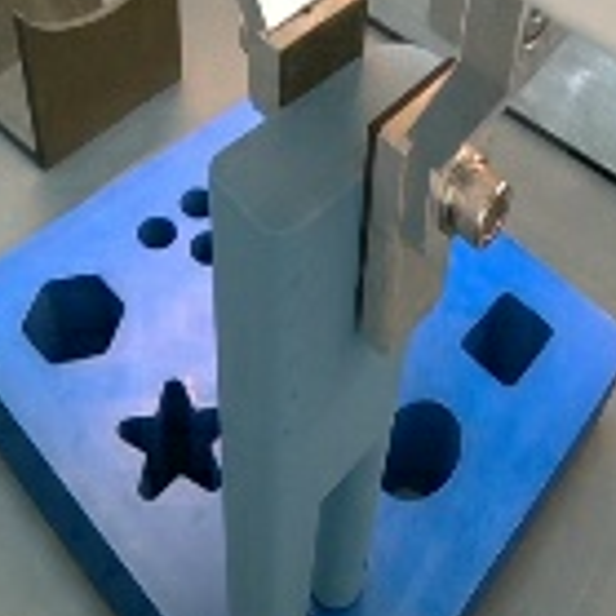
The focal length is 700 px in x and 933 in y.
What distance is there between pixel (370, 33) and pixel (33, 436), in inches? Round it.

approx 16 in

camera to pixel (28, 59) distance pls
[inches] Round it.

16 in from the camera.

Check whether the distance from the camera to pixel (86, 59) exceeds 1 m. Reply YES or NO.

NO

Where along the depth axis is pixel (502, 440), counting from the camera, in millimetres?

It's about 288 mm away.

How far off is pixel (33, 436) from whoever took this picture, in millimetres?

Approximately 267 mm.

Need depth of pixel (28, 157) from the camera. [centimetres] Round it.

The depth is 44 cm.

